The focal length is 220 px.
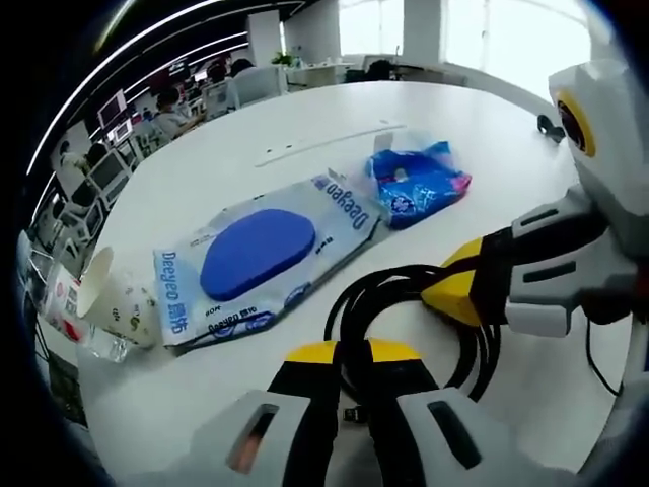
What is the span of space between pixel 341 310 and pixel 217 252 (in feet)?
0.398

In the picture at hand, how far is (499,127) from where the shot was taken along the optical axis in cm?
42.6

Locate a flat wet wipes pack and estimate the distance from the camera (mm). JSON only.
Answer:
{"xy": [253, 260], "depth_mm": 162}

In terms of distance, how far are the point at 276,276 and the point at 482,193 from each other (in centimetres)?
25.3

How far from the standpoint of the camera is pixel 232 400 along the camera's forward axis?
10.7 centimetres

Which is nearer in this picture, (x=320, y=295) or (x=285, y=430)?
(x=285, y=430)

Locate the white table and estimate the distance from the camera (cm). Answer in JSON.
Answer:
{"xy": [303, 122], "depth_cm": 39.6}

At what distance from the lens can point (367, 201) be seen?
17.9cm

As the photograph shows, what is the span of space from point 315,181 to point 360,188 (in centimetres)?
5.2

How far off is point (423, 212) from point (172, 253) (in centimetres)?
25.5

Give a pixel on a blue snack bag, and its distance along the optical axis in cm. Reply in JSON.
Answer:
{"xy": [415, 188], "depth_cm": 20.4}

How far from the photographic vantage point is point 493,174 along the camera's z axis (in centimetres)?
25.7

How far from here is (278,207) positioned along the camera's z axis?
0.657 feet

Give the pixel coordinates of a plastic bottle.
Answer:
(66, 310)

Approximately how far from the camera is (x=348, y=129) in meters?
0.351

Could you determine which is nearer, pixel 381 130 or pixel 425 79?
pixel 381 130

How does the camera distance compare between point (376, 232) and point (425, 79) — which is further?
point (425, 79)

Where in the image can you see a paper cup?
(117,298)

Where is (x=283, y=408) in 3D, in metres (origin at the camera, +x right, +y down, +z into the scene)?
(-0.020, 0.050, 0.053)

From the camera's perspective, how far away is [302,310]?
149 millimetres

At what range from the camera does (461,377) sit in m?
0.108

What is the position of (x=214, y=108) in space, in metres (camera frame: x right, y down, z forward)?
(-1.394, -1.512, 1.583)
